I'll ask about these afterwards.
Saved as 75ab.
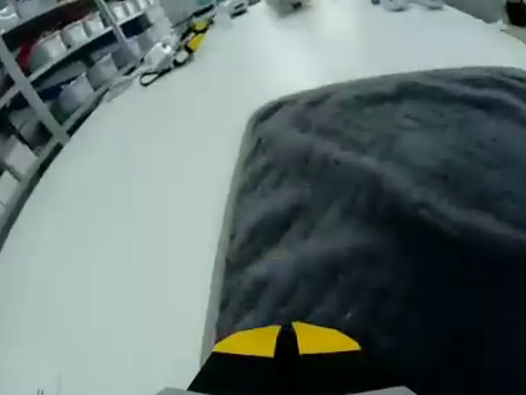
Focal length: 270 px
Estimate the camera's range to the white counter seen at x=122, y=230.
23.8 cm
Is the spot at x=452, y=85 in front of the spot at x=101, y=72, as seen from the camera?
yes
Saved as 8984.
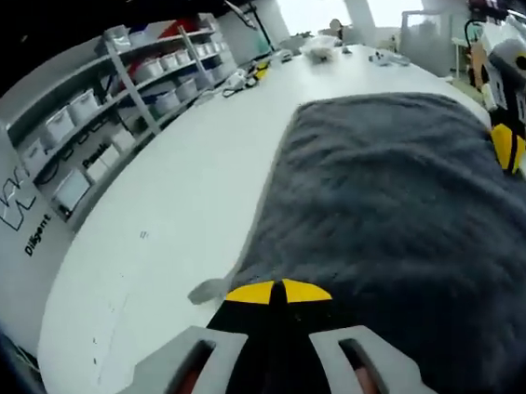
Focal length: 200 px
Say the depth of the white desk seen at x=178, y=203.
28.5 cm
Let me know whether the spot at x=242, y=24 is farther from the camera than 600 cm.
no
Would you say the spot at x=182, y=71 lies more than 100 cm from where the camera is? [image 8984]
yes
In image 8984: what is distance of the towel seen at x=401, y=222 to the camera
12.5 cm
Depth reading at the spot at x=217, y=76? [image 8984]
338.0 cm
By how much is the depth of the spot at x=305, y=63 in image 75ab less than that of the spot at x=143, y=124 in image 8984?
197.2 cm
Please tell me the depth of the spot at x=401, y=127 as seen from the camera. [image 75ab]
17.4 cm
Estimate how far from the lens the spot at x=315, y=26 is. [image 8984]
339.0 cm
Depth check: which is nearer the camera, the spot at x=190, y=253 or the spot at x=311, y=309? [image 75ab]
the spot at x=311, y=309
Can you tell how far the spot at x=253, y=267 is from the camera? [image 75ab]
15.0 cm
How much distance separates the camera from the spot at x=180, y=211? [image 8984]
26.7 cm
